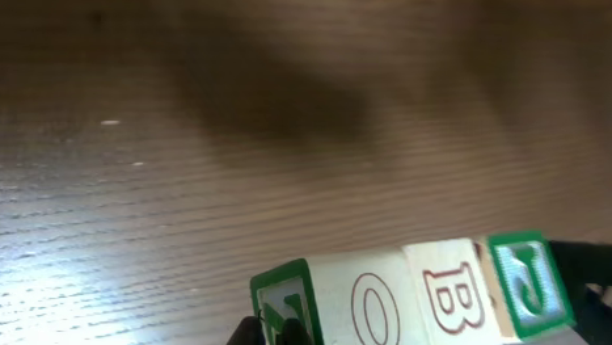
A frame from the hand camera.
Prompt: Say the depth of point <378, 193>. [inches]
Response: Its depth is about 8.7 in.

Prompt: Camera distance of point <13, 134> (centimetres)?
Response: It's roughly 13.3 cm from the lens.

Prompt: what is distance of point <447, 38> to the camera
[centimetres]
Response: About 22.6 cm.

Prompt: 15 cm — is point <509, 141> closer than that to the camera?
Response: no

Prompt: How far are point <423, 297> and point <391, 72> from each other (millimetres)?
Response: Straight line: 134 mm.

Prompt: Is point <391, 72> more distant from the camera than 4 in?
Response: yes

